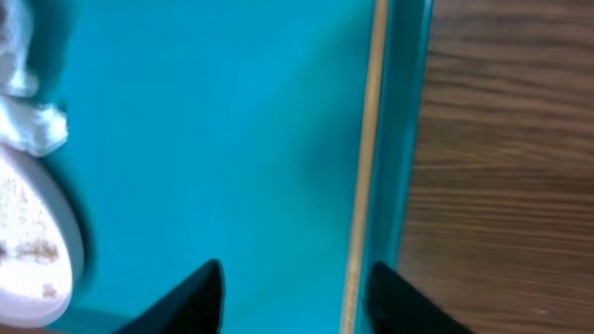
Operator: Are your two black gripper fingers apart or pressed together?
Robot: Apart
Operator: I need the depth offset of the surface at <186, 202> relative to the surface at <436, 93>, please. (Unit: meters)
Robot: Approximately 0.052 m.
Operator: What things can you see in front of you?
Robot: I can see a thin wooden stick, a blue tray or mat, part of a round white dish, some crumpled whitish material, a brown wood-grain surface and my two black gripper fingers.
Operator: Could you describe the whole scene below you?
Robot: A flat blue surface fills much of the view, with a thin light-brown stick lying along its right side and a brown wood-grain surface beyond it. At the left edge there is part of a round white dish, with some crumpled whitish material above it. The dark tips of my gripper show at the bottom.
